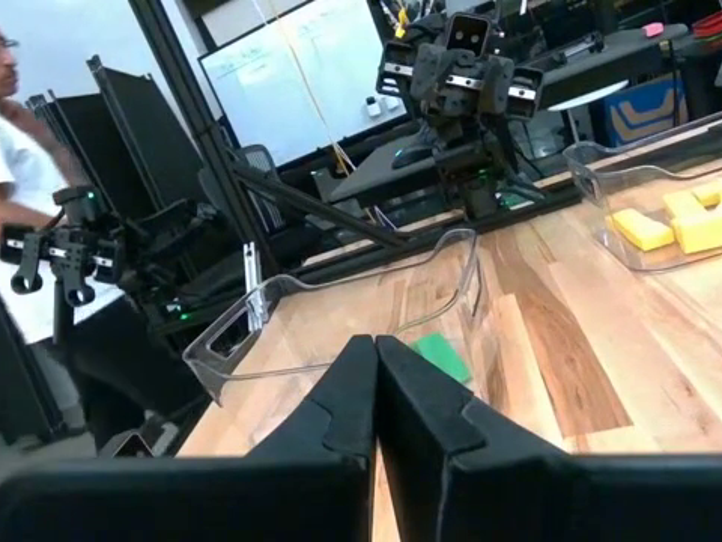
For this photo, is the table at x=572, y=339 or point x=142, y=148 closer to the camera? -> the table at x=572, y=339
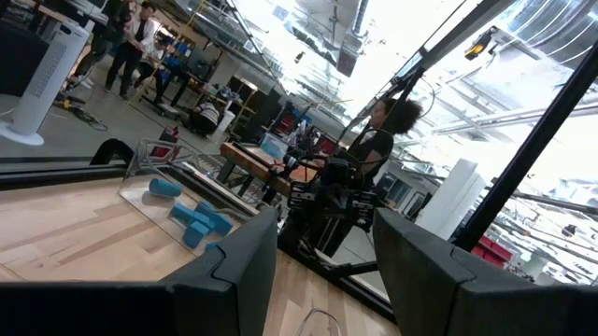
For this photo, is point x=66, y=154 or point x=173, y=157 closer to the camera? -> point x=173, y=157
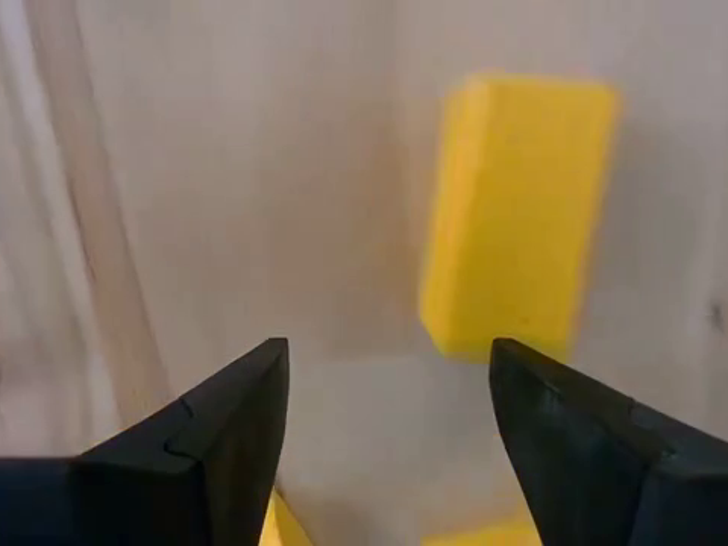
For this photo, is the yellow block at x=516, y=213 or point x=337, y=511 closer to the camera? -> the yellow block at x=516, y=213
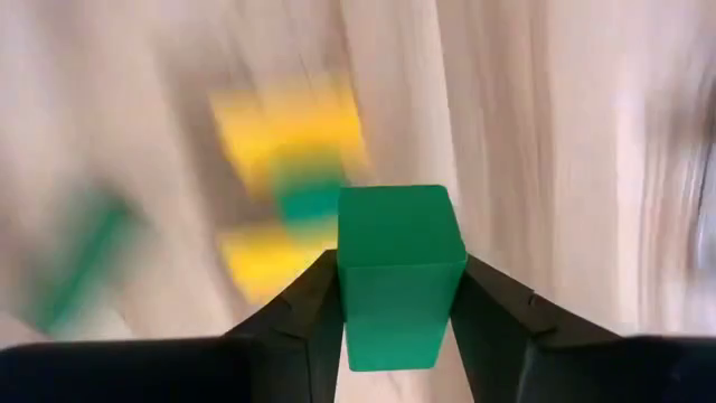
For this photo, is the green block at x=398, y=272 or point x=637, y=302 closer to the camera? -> the green block at x=398, y=272
